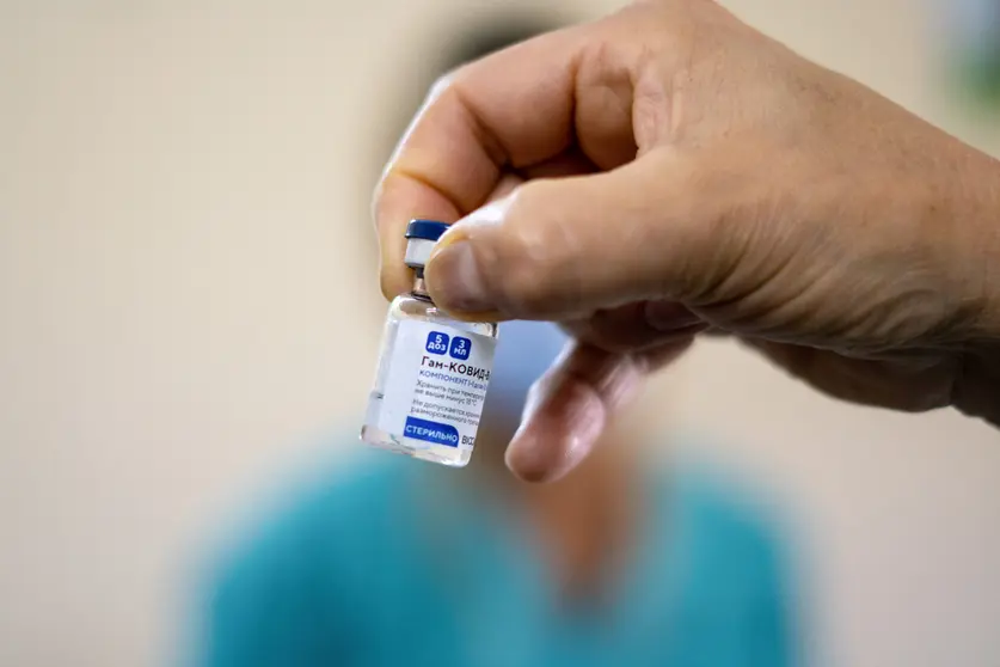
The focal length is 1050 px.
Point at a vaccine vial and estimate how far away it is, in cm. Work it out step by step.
Location: (428, 371)
Edge pixels: (428, 220), (428, 459)
Size in pixels = 459 - 220 = 239 px
Physical size: about 3.9 cm
Depth = focal length * physical size / size in pixels = 1050 * 3.9 / 239 = 17.1 cm
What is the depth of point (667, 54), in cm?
17.4
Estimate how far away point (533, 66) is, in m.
0.21
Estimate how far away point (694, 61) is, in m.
0.17
